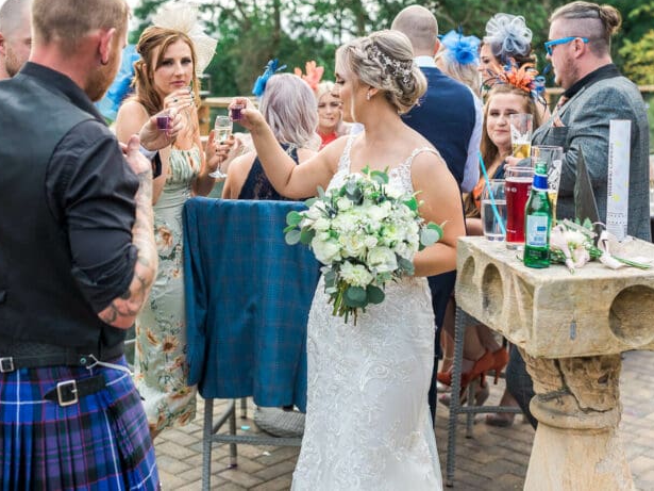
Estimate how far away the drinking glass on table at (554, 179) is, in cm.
311.1
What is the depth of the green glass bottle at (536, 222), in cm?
279.1
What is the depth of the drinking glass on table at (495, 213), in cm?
318.0
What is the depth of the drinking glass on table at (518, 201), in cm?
302.3
